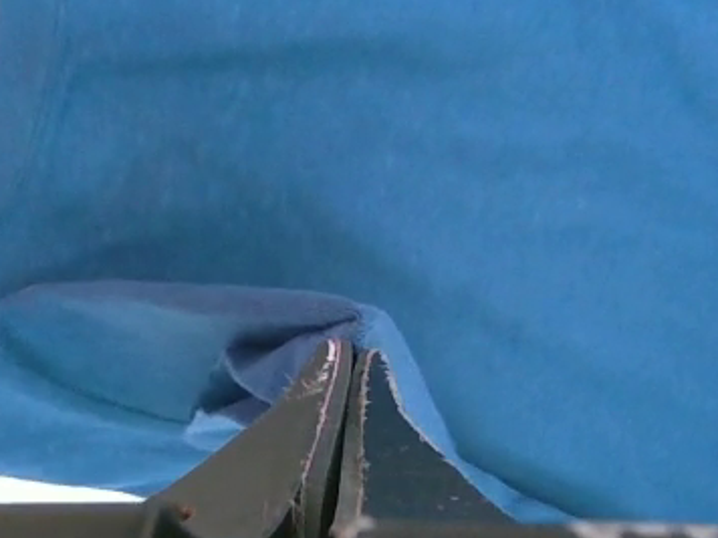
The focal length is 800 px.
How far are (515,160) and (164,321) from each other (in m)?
0.17

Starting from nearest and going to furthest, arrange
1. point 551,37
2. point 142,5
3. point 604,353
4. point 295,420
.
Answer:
point 295,420 < point 142,5 < point 551,37 < point 604,353

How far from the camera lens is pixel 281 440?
0.10 m

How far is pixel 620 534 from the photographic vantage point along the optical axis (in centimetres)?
3.2

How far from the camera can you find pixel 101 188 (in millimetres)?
301

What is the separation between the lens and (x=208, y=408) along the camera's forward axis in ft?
1.01

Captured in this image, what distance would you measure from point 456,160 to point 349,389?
245 millimetres

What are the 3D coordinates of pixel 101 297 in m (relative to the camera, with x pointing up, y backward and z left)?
(-0.010, -0.290, 0.094)

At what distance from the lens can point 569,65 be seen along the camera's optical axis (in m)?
0.36

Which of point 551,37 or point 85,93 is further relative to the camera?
point 551,37

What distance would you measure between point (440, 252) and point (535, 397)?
9.5cm

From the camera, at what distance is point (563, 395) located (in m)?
0.40

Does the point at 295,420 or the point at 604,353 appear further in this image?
the point at 604,353

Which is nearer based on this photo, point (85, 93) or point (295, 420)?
point (295, 420)

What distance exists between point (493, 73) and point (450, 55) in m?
0.02

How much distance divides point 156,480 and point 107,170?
4.97 inches

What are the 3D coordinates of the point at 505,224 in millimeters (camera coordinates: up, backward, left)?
(20, -367, -68)

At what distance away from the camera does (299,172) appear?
0.33m

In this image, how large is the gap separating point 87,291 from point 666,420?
0.31m

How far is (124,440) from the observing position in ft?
1.02

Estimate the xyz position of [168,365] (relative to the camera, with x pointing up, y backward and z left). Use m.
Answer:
(-0.037, -0.302, 0.072)

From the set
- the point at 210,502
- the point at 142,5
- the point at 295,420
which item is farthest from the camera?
the point at 142,5

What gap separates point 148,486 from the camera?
325 mm
